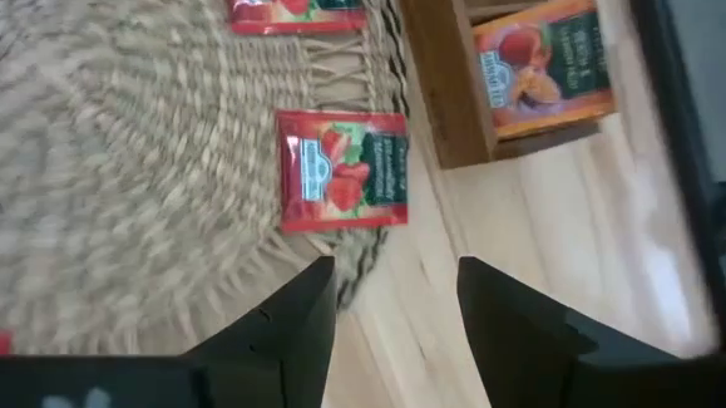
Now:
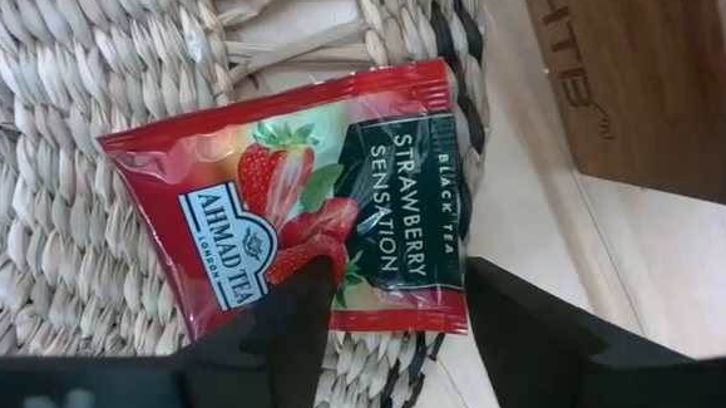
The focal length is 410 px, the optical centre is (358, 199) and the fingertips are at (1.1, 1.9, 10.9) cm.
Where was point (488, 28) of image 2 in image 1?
[411, 106]
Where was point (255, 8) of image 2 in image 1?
[327, 80]
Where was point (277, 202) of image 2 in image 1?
[335, 153]
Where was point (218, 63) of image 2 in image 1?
[311, 97]
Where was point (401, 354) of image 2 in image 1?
[369, 240]
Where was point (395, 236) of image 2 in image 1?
[382, 181]
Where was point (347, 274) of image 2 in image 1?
[360, 200]
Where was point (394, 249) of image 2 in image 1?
[381, 186]
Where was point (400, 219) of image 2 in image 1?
[381, 172]
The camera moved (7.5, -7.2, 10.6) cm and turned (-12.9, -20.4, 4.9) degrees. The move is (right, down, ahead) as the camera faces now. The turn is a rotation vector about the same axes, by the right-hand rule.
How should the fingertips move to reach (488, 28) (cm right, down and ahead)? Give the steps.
In image 1: (411, 106)
Lens distortion: small
Without the rotation = (411, 106) rotated by (12.9, 20.4, -4.9) degrees = (572, -30)
Shift in x = 572 - 488 = 84 px
Pixels from centre = 572 - 358 = 214 px
Depth = (focal length * move right - pixels from centre * move ahead) / shift = (410 * 7.5 - 214 * 10.6) / 84 = (3075 - 2268.4) / 84 = 806.6 / 84 = 9.6 cm
Right of the camera = (x - centre x) * depth / focal length = (488 - 358) * 9.6 / 410 = 3.0 cm
Down from the camera = (y - centre y) * depth / focal length = (28 - 199) * 9.6 / 410 = -4.0 cm
From the fingertips = (right, down, depth) - fingertips = (3.0, -4.0, 9.6) - (1.1, 1.9, 10.9) = (1.9, -5.9, -1.3) cm
Between the fingers? no
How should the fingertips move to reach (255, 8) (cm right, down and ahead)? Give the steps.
In image 1: (327, 80)
Lens distortion: small
Without the rotation = (327, 80) rotated by (12.9, 20.4, -4.9) degrees = (465, -39)
Shift in x = 465 - 255 = 210 px
Pixels from centre = 465 - 358 = 107 px
Depth = (focal length * move right - pixels from centre * move ahead) / shift = (410 * 7.5 - 107 * 10.6) / 210 = (3075 - 1134.2) / 210 = 1940.8 / 210 = 9.2 cm
Right of the camera = (x - centre x) * depth / focal length = (255 - 358) * 9.2 / 410 = -2.3 cm
Down from the camera = (y - centre y) * depth / focal length = (8 - 199) * 9.2 / 410 = -4.3 cm
From the fingertips = (right, down, depth) - fingertips = (-2.3, -4.3, 9.2) - (1.1, 1.9, 10.9) = (-3.4, -6.2, -1.7) cm
Between the fingers? no
